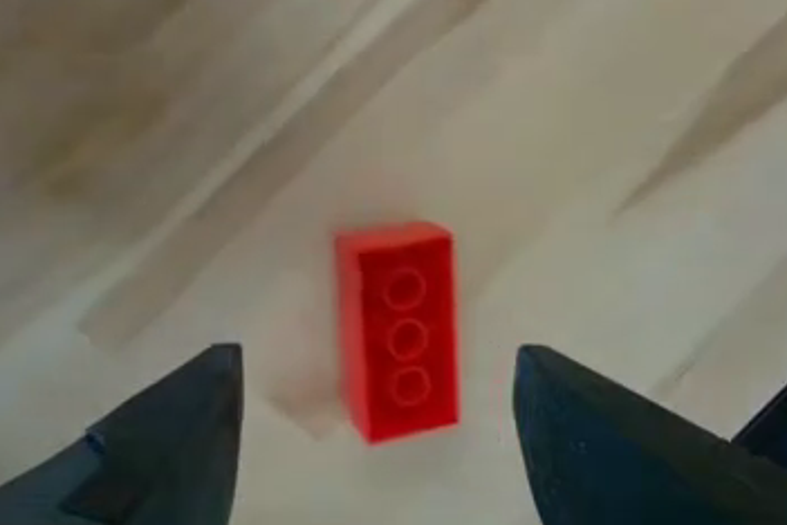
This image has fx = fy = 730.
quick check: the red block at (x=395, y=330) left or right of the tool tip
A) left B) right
B
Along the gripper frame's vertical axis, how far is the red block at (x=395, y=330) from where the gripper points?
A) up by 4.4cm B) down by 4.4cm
B
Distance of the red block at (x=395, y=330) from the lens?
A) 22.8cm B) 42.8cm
A
